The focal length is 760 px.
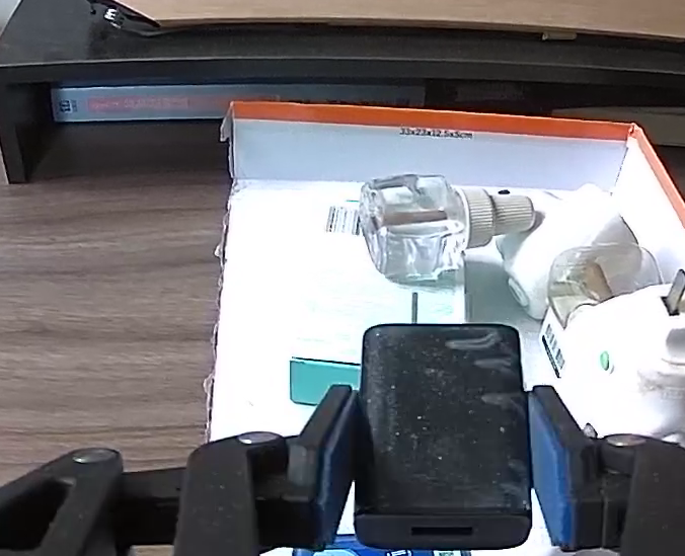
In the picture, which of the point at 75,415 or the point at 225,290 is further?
the point at 225,290

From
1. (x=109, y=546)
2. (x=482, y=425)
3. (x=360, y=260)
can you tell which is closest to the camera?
(x=109, y=546)

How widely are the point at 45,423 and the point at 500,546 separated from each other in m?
0.223

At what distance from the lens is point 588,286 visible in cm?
31.8

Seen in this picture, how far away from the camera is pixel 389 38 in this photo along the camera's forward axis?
390 millimetres

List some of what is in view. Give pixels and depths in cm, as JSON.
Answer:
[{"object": "black rectangular plug adapter", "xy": [444, 422], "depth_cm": 13.9}, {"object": "black monitor riser", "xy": [386, 58], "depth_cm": 37.5}]

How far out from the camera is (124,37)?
0.375m

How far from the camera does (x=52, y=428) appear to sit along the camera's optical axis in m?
0.294

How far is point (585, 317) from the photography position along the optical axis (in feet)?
0.890

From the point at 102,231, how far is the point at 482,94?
221 millimetres

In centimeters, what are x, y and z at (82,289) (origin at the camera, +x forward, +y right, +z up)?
(35.1, -12.6, -0.6)

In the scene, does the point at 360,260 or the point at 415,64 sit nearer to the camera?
the point at 360,260

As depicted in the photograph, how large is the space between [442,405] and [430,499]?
19 mm

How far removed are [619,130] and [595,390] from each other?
0.194m

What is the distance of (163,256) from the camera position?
37.0cm

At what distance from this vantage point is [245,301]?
0.349 metres

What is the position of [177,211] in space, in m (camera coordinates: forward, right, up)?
(0.395, -0.088, 0.034)

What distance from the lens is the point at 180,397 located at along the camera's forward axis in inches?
12.25
